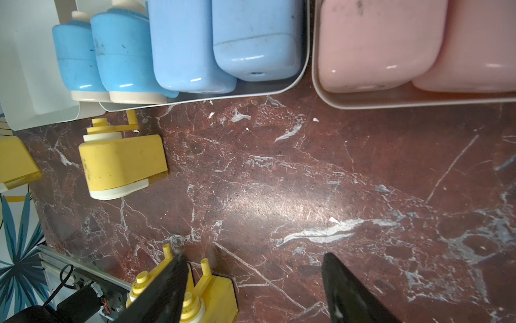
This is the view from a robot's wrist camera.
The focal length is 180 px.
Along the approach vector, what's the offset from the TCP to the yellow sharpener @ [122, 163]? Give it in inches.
about 4.9 inches
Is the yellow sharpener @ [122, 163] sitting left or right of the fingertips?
left
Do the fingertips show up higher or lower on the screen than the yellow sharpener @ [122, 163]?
lower
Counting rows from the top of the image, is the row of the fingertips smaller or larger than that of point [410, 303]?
smaller
